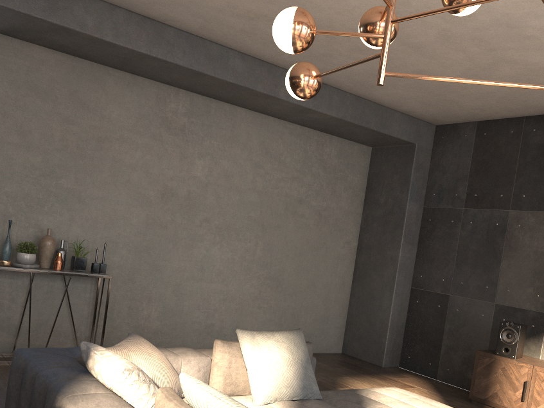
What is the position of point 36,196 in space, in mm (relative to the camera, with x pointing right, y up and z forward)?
(-2119, 61, 5135)

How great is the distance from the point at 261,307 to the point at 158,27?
326cm

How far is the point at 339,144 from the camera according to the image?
23.8ft

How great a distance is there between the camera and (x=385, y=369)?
22.1 ft

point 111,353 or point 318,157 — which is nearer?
point 111,353

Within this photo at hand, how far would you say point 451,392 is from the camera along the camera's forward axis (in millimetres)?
5986

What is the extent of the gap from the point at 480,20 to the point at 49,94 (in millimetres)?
3610

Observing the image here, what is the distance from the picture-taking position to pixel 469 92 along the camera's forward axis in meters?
5.72

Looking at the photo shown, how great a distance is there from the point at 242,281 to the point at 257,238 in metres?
0.53

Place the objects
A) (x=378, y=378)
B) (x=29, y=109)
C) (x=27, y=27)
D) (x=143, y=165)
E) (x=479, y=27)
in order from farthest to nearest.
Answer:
(x=378, y=378) → (x=143, y=165) → (x=29, y=109) → (x=27, y=27) → (x=479, y=27)

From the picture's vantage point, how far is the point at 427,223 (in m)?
7.03

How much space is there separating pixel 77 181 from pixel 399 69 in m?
3.15

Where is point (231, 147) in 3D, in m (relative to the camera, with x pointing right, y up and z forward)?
(-0.44, 0.61, 6.33)

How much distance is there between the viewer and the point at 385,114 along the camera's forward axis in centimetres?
666

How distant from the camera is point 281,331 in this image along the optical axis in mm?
3663

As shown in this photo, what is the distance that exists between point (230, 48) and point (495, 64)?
232 cm

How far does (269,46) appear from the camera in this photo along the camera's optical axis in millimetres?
5233

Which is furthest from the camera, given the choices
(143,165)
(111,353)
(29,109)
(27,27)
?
(143,165)

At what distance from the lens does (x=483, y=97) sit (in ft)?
19.1

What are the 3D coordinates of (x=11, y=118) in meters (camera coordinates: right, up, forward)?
(-2.26, 0.73, 5.01)

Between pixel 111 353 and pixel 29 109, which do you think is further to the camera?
pixel 29 109

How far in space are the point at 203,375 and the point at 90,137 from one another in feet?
9.58

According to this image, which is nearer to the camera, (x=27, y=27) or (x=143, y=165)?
(x=27, y=27)
